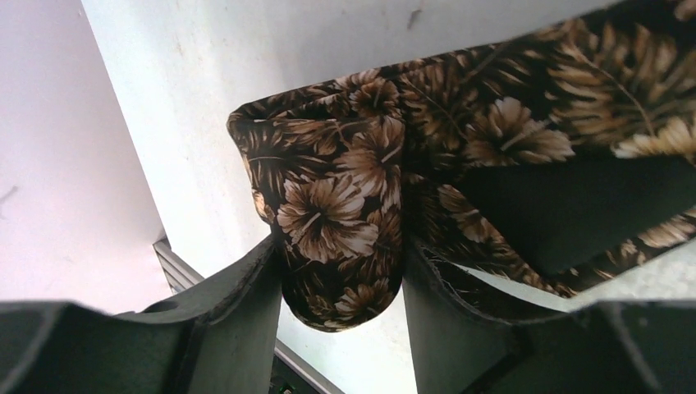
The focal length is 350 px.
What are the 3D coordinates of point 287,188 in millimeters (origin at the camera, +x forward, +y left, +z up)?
(108, 19, 3)

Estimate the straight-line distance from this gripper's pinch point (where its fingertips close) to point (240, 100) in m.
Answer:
0.107

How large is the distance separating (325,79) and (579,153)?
0.099 meters

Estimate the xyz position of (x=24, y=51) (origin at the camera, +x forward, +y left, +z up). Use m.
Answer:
(0.349, 0.325, 0.146)

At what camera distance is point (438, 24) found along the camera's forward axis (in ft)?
0.354

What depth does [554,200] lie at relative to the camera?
0.099 metres

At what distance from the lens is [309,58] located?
15.1 centimetres

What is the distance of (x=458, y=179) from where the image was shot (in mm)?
115

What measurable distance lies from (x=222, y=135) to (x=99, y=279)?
36.8 cm

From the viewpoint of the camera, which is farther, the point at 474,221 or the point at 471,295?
the point at 474,221

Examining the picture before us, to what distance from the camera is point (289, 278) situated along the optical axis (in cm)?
12.1

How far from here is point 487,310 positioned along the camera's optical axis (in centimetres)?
6.9

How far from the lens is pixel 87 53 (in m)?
0.385

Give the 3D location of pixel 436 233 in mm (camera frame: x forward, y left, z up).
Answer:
(132, -32, -13)

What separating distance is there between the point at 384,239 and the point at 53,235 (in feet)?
1.520

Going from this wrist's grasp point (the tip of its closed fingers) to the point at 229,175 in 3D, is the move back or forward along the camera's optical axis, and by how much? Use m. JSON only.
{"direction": "forward", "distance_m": 0.097}

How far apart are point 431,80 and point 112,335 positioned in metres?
0.098

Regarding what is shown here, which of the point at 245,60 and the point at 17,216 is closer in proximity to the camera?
the point at 245,60

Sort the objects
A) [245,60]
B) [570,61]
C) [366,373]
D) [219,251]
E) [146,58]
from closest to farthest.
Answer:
[570,61] → [245,60] → [366,373] → [146,58] → [219,251]

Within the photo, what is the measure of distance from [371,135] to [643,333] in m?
0.078

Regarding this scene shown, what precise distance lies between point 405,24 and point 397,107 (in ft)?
0.089

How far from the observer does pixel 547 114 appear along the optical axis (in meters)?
0.086

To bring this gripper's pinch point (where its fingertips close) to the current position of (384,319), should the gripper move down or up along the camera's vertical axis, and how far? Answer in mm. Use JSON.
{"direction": "down", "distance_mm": 48}

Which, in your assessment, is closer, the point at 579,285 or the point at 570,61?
the point at 570,61

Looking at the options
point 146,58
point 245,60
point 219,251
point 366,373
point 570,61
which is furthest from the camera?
point 219,251

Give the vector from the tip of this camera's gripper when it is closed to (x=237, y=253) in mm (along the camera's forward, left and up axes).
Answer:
(143, 91, -28)

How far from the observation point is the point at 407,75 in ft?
0.365
